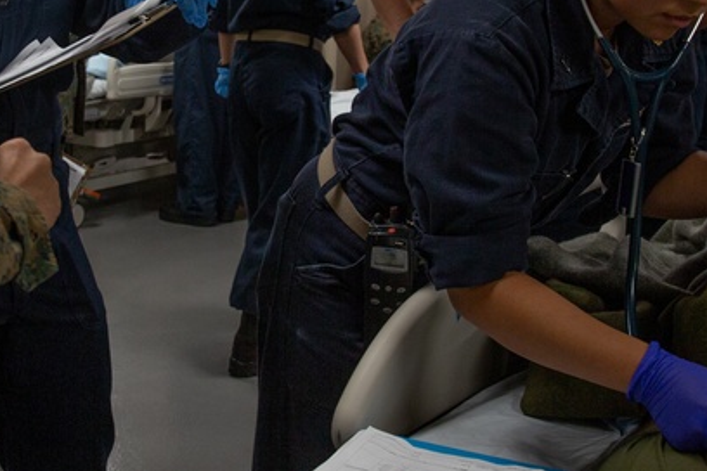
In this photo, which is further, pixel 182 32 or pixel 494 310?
pixel 182 32

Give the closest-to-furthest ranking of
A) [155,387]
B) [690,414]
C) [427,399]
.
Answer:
[690,414] < [427,399] < [155,387]

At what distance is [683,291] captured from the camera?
1.89 m

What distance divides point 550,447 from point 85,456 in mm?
762

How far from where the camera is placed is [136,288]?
4.62 m

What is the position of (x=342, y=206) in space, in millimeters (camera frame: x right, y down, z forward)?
(-20, -47, 1792)

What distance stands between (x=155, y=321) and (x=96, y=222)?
156 centimetres

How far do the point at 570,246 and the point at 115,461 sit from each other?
5.27ft

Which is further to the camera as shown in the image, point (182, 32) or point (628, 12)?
point (182, 32)

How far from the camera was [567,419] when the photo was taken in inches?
71.2

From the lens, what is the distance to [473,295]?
1.54 m

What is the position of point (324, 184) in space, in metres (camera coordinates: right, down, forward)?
(-0.05, -0.08, 1.82)

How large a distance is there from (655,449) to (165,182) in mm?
5311

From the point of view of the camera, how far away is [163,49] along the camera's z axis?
2.03 m

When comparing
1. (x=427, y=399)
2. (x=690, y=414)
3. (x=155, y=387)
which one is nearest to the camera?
(x=690, y=414)

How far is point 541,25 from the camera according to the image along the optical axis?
61.5 inches

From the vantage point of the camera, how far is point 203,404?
3539 mm

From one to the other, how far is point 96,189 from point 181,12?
4.18 meters

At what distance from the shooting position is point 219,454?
3212mm

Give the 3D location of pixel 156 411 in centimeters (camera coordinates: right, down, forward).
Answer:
(-61, 54, 347)

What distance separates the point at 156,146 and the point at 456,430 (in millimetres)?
4931

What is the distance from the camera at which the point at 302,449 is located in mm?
1901

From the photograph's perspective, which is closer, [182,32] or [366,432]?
[366,432]
